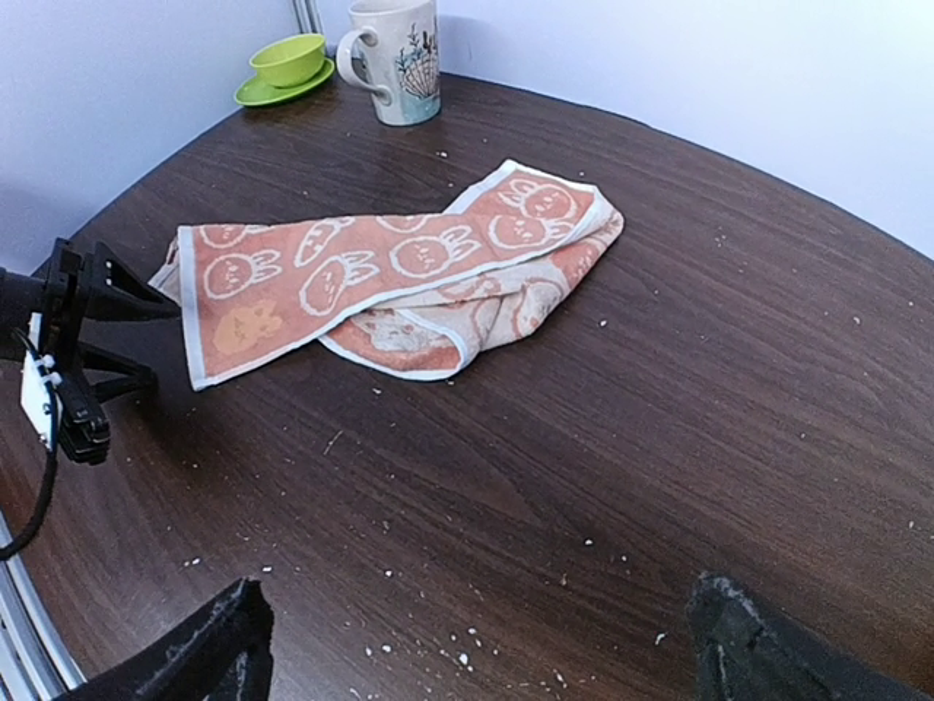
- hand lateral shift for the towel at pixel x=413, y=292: 4 centimeters left
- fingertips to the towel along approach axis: 26 centimeters
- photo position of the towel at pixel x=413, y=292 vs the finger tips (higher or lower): higher
